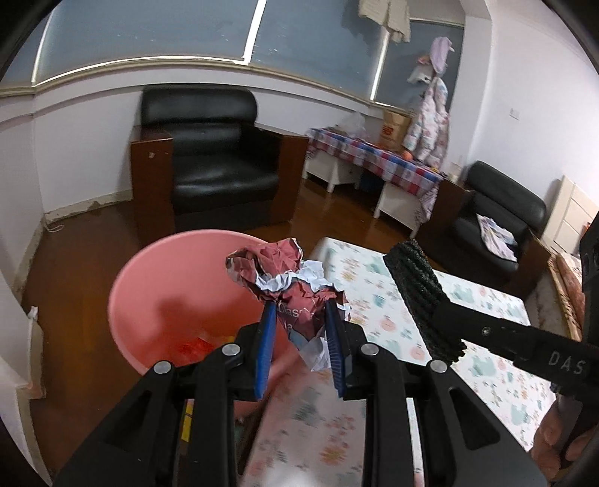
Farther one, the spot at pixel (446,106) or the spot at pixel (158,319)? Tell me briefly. The spot at pixel (446,106).
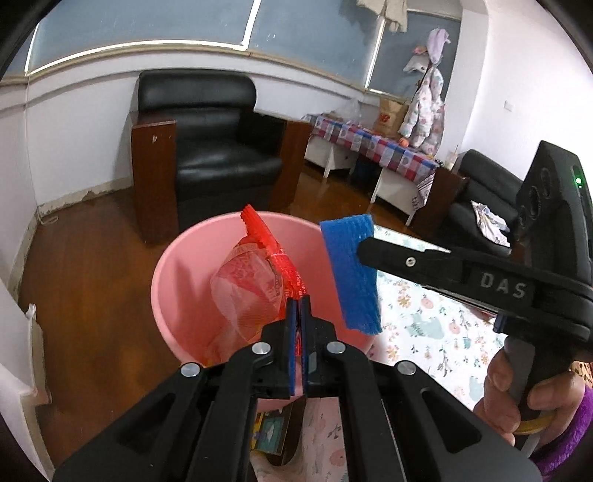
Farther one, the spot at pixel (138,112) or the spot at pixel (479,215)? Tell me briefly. The spot at pixel (479,215).
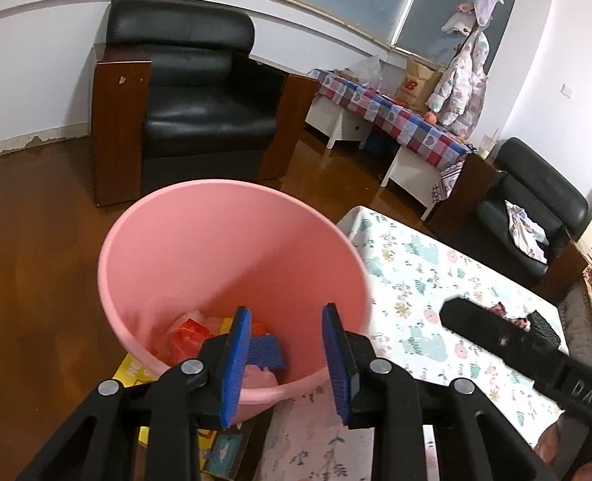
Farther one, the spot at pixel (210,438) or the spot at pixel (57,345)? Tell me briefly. The spot at pixel (57,345).
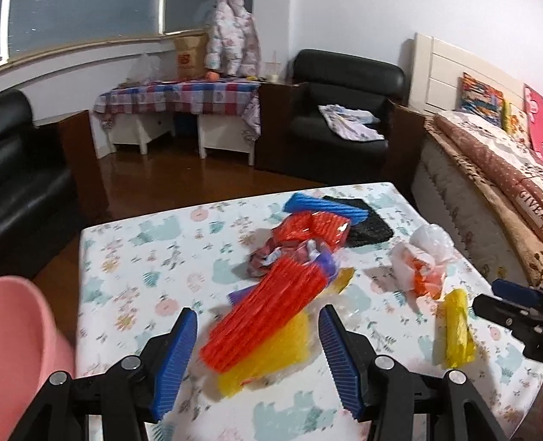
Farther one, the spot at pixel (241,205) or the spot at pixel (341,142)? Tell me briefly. The spot at pixel (341,142).
